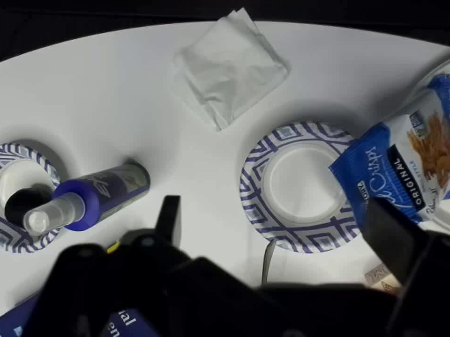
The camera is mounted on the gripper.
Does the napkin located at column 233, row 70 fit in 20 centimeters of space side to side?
yep
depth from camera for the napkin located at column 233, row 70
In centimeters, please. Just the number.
41.3
